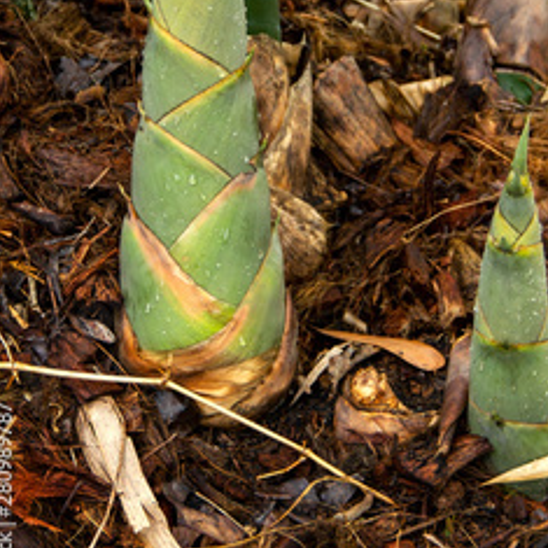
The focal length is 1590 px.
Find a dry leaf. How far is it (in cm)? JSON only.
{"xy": [145, 509], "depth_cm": 92.4}
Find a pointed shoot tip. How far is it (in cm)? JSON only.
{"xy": [521, 164], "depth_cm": 84.7}
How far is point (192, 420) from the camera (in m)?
0.96
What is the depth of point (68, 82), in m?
1.13
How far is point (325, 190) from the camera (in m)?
1.11
